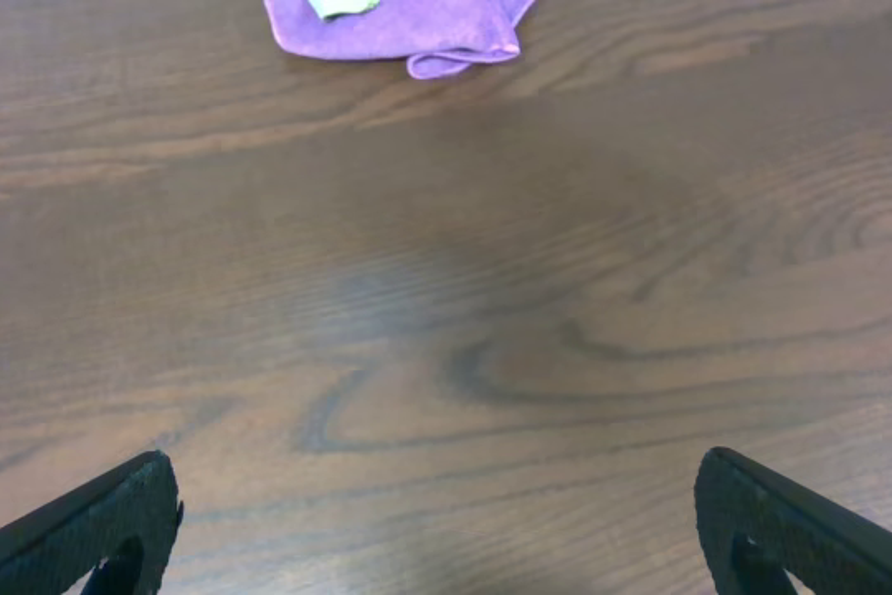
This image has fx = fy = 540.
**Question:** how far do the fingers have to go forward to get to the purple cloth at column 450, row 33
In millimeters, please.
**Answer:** 354 millimeters

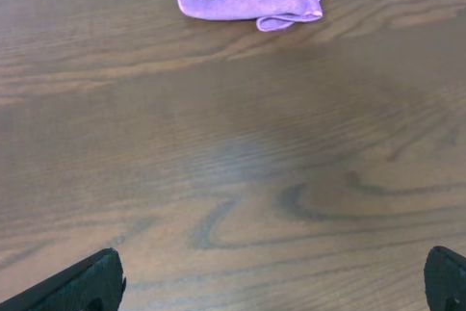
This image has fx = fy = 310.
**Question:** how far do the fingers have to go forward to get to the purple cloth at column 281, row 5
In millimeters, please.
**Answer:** 353 millimeters

